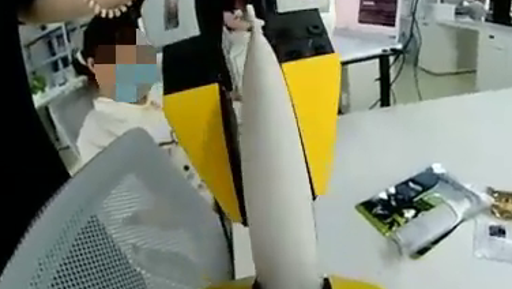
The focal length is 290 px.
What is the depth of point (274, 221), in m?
0.085
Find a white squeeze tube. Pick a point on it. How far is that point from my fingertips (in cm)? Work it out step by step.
Where the fingertips would meet: at (318, 270), depth: about 12.8 cm
White squeeze tube: at (278, 195), depth: about 8.6 cm
Ahead = object depth - fingertip depth = 8.6 - 12.8 = -4.2 cm
Right of the fingertips: about -1.6 cm
Down from the fingertips: about -4.3 cm
Straight-line distance = sqrt(ahead^2 + right^2 + down^2) = sqrt((-4.2)^2 + (-1.6)^2 + (-4.3)^2) = 6.2 cm
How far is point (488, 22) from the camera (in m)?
3.266
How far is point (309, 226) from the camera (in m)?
0.089
